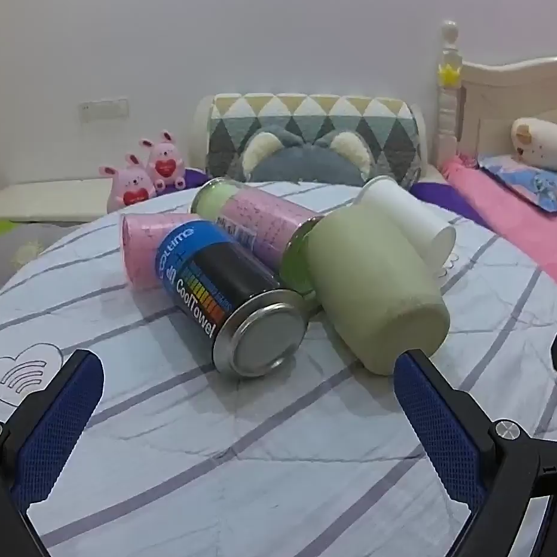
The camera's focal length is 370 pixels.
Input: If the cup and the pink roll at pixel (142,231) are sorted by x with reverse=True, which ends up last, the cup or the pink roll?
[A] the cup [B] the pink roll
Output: [B]
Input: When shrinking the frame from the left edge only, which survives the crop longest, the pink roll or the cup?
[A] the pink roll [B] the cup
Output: [B]
